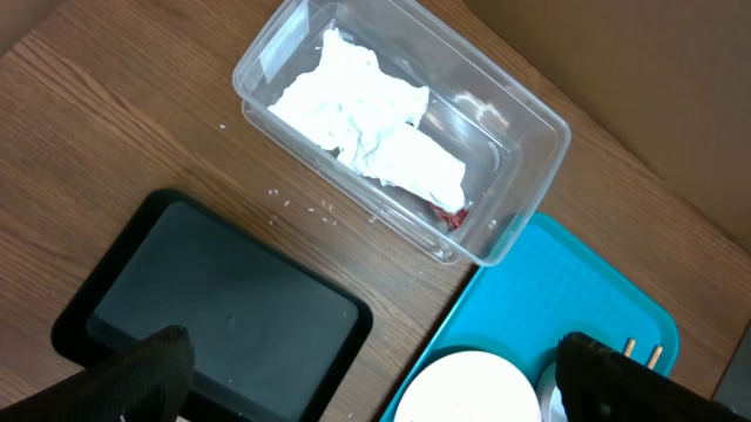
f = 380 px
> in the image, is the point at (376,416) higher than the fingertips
No.
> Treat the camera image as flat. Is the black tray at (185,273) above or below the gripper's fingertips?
Above.
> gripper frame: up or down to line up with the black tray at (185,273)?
Down.
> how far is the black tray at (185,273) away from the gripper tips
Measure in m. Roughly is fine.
Roughly 0.38 m.
